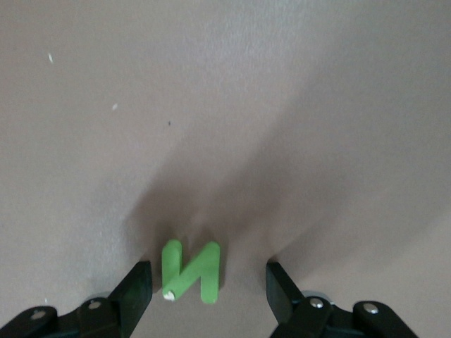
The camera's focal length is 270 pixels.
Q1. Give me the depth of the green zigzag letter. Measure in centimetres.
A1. 14.0

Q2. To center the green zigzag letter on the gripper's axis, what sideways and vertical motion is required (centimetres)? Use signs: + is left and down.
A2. [0.1, -1.2]

